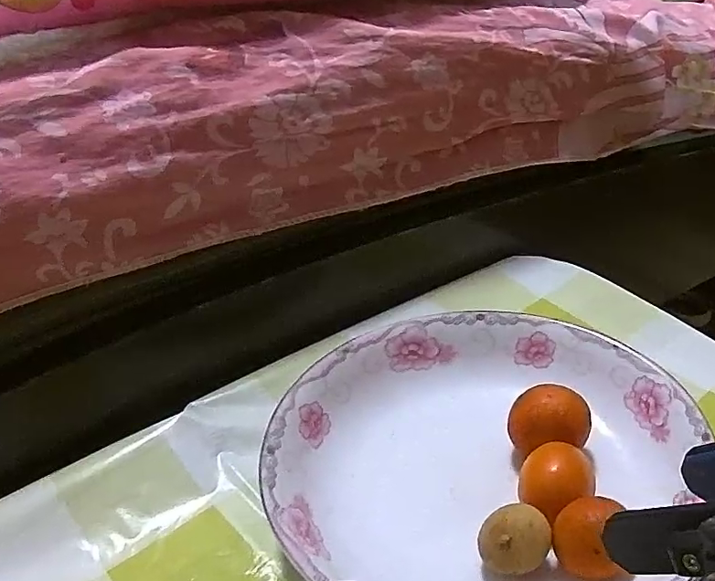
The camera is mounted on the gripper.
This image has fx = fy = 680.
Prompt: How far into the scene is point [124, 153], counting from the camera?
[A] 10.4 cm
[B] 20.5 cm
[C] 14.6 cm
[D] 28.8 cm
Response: [D]

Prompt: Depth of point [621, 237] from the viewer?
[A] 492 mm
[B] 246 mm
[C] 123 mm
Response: [A]

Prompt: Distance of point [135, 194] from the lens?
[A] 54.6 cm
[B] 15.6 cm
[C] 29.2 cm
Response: [C]

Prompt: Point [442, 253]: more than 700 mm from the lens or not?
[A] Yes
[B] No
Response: [B]

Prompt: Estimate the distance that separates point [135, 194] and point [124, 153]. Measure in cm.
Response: 2.0 cm

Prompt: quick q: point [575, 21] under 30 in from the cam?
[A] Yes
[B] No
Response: [A]

